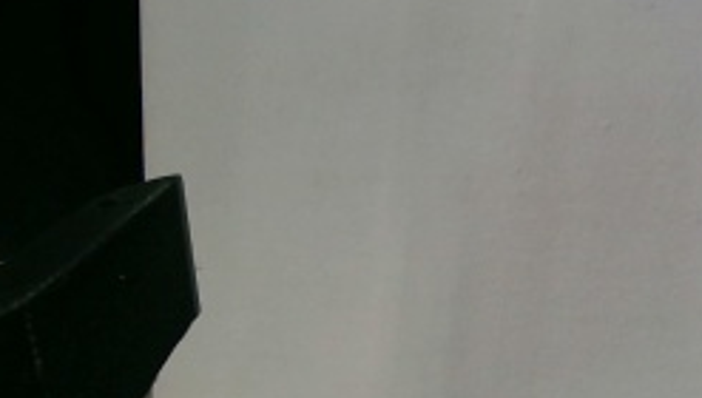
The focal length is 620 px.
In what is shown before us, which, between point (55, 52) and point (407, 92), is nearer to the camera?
point (407, 92)

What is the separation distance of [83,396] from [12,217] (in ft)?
1.126

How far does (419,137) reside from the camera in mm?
228

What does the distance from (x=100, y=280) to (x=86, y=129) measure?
304 mm

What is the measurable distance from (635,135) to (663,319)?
7.4cm

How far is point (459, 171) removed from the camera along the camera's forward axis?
22.8 centimetres

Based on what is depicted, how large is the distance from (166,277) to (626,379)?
20.7 cm

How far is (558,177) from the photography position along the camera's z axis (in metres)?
0.224

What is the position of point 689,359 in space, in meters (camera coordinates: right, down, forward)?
(0.134, 0.064, 0.232)

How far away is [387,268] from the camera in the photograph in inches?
9.40

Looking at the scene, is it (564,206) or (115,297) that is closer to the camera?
(115,297)

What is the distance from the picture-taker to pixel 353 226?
23.7 cm

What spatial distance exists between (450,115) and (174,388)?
0.497 feet

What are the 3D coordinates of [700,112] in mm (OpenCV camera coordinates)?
(130, -32, 213)

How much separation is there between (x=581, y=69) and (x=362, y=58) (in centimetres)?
8.0

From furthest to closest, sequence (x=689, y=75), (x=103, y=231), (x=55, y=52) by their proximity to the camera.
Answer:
(x=55, y=52), (x=689, y=75), (x=103, y=231)

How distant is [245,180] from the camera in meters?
0.238

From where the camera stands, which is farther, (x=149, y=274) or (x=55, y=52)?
(x=55, y=52)

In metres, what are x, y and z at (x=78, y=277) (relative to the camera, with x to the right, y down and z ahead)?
(-0.029, 0.008, 0.073)

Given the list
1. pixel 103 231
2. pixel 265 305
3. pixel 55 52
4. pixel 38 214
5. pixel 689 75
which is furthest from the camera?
pixel 38 214

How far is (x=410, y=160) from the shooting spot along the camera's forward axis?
0.753ft

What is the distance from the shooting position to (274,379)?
0.253 meters

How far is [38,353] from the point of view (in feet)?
0.219
